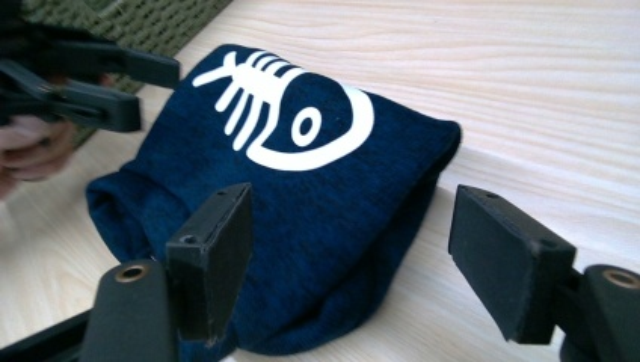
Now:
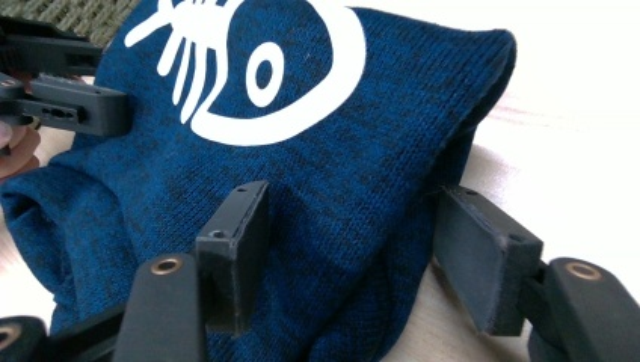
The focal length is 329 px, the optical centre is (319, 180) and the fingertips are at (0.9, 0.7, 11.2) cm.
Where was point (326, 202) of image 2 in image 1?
[340, 209]
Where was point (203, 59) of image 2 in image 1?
[257, 108]
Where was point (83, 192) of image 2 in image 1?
[153, 194]
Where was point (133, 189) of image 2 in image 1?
[198, 194]
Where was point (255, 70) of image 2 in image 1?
[300, 122]
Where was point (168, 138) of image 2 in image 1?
[223, 159]
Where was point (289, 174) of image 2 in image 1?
[313, 189]
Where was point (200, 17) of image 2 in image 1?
[259, 79]
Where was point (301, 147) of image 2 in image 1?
[324, 173]
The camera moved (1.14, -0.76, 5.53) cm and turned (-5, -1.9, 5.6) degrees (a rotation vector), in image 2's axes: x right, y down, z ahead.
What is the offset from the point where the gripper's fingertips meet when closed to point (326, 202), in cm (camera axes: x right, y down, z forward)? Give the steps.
Match in image 1: (340, 209)
Lens distortion: small
With the camera's turn undone = (340, 209) rotated by (5, 1.9, -5.6) degrees = (352, 178)
Parallax in x = 352 - 326 = 26 px
Pixels from centre = 352 - 319 = 33 px
Depth = (focal length * move right - pixels from centre * move ahead) / parallax = (329 * 1.14 - 33 * 5.53) / 26 = (375.06 - 182.49) / 26 = 192.57 / 26 = 7.4 cm
Right of the camera = (x - centre x) * depth / focal length = (326 - 319) * 7.4 / 329 = 0.2 cm
Down from the camera = (y - centre y) * depth / focal length = (202 - 180) * 7.4 / 329 = 0.5 cm
Offset = (right, down, depth) - fingertips = (0.2, 0.5, 7.4) - (0.9, 0.7, 11.2) = (-0.7, -0.2, -3.8) cm
Between the fingers? maybe
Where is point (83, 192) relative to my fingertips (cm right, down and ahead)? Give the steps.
Match in image 1: (153, 194)
Lens distortion: small
With the camera's turn undone = (153, 194) rotated by (5, 1.9, -5.6) degrees = (167, 181)
Parallax in x = 167 - 83 = 84 px
Pixels from centre = 167 - 319 = -152 px
Depth = (focal length * move right - pixels from centre * move ahead) / parallax = (329 * 1.14 - (-152) * 5.53) / 84 = (375.06 - (-840.56)) / 84 = 1215.62 / 84 = 14.5 cm
Right of the camera = (x - centre x) * depth / focal length = (83 - 319) * 14.5 / 329 = -10.4 cm
Down from the camera = (y - centre y) * depth / focal length = (192 - 180) * 14.5 / 329 = 0.5 cm
Offset = (right, down, depth) - fingertips = (-10.4, 0.5, 14.5) - (0.9, 0.7, 11.2) = (-11.3, -0.2, 3.3) cm
Between the fingers? no
